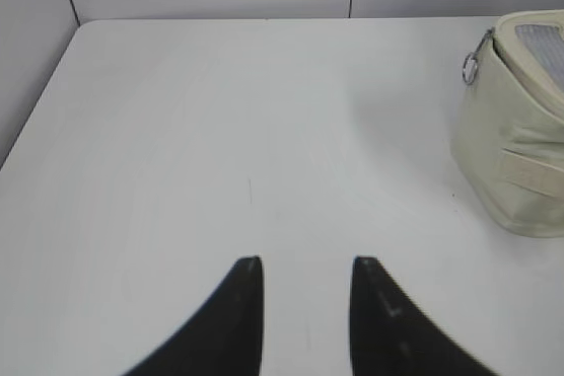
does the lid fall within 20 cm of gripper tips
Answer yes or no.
no
